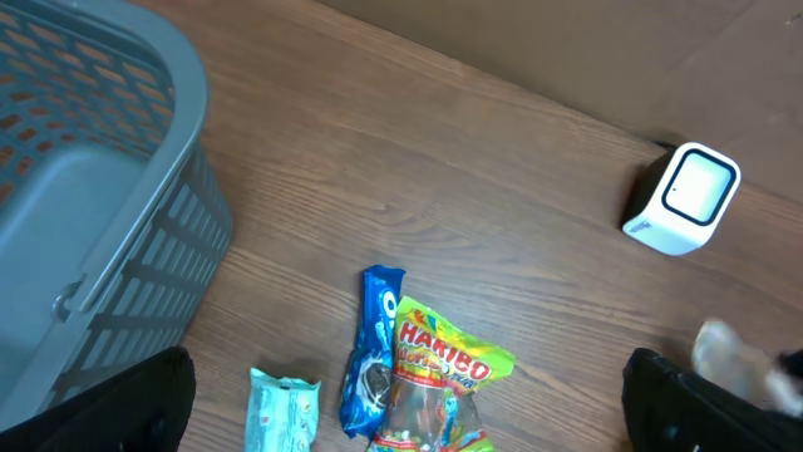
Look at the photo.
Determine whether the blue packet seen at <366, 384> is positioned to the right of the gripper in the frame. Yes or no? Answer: No.
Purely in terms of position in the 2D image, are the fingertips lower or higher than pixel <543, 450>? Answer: Higher.
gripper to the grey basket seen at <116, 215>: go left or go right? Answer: Left.
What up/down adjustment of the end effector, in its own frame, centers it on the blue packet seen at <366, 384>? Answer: Down by 27.4 cm.
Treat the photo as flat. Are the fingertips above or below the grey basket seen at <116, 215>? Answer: Below.
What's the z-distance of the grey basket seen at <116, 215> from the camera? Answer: 22.1 cm.
